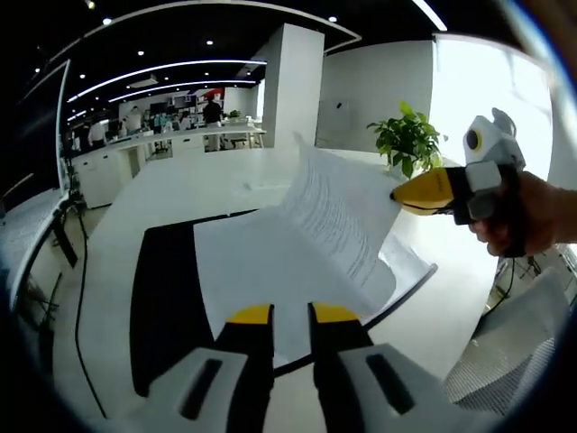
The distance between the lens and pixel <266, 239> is 1 foot.
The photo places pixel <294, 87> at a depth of 8 feet.
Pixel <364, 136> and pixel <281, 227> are 10 feet apart.
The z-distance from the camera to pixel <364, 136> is 9 feet.
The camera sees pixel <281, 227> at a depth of 1 foot.
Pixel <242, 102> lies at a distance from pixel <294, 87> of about 13 feet.
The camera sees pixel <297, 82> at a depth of 8 feet.
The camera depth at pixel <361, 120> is 9 feet.
